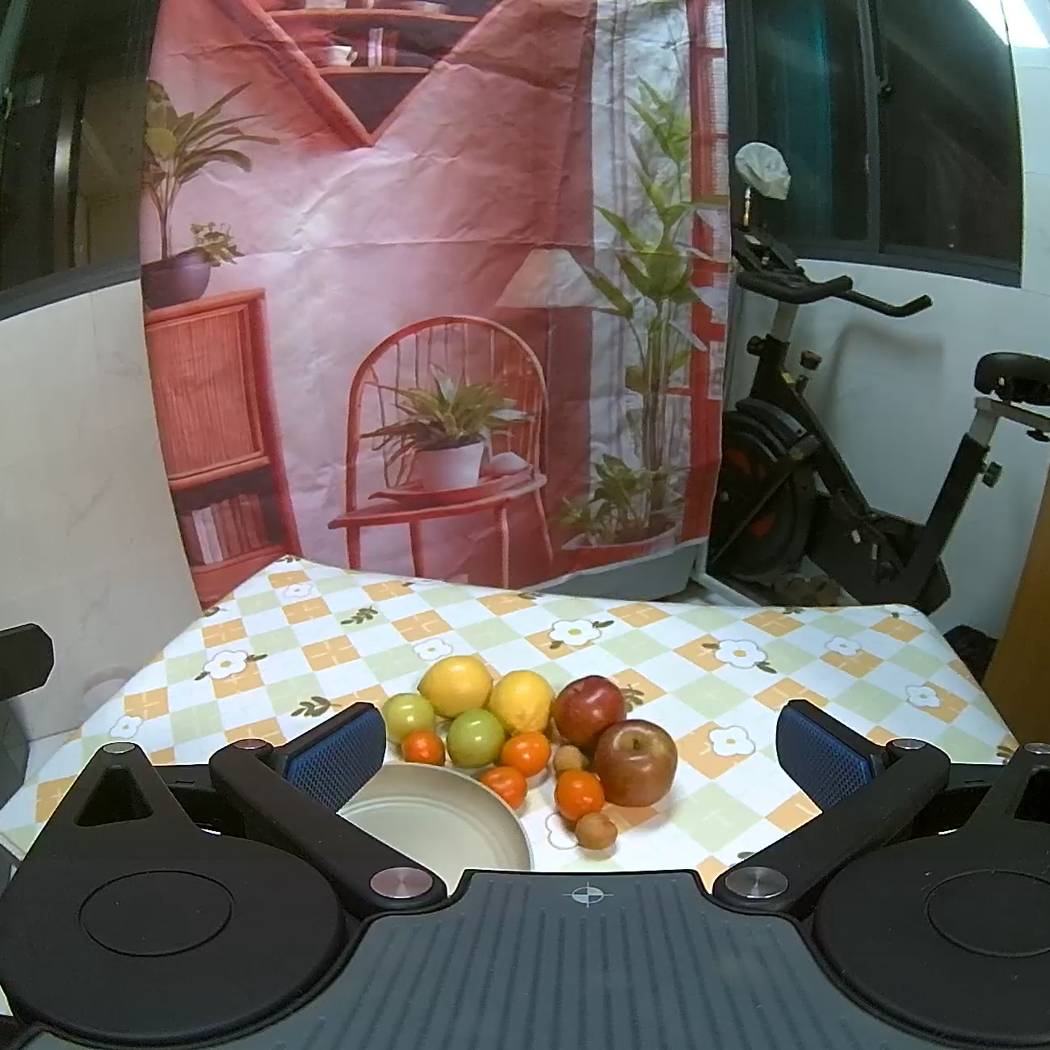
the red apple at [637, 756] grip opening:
62 mm
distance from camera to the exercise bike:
1453 mm
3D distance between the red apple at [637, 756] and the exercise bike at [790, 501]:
1186 mm
